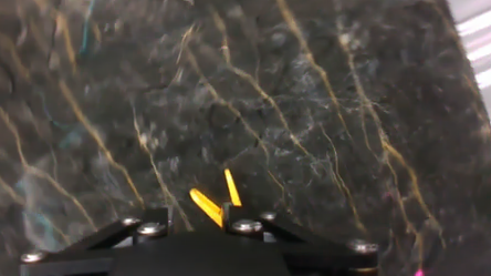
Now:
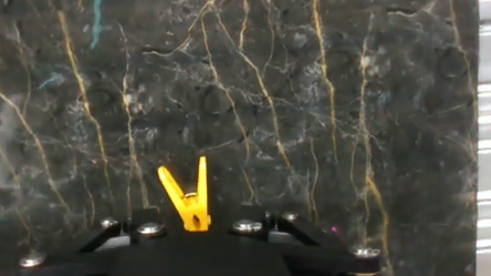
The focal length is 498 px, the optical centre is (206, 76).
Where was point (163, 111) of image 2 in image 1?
[178, 140]
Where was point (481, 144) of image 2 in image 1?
[479, 78]
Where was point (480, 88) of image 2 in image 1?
[460, 27]
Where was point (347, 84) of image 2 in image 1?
[336, 64]
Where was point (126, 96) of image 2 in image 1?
[141, 137]
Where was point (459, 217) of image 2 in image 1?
[482, 153]
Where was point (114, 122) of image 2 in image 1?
[138, 162]
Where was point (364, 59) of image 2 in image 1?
[343, 37]
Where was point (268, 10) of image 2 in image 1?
[242, 22]
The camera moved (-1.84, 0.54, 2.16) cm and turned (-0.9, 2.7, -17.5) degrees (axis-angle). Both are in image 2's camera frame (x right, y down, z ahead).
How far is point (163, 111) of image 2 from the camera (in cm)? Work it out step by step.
Match in image 1: (178, 140)
Lens distortion: small
Without the rotation = (178, 140) rotated by (0.9, -2.7, 17.5) degrees = (138, 117)
Parallax in x = 138 - 163 = -25 px
Pixels from centre = 138 - 206 = -68 px
Depth = (focal length * move right - pixels from centre * move ahead) / parallax = (498 * (-1.84) - (-68) * 2.16) / (-25) = (-916.32 - (-146.88)) / (-25) = -769.44 / (-25) = 30.8 cm
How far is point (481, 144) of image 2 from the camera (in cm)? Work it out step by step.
Match in image 1: (479, 78)
Lens distortion: small
Without the rotation = (479, 78) rotated by (0.9, -2.7, 17.5) degrees = (438, 147)
Parallax in x = 438 - 481 = -43 px
Pixels from centre = 438 - 206 = 232 px
Depth = (focal length * move right - pixels from centre * move ahead) / parallax = (498 * (-1.84) - 232 * 2.16) / (-43) = (-916.32 - 501.12) / (-43) = -1417.44 / (-43) = 33.0 cm
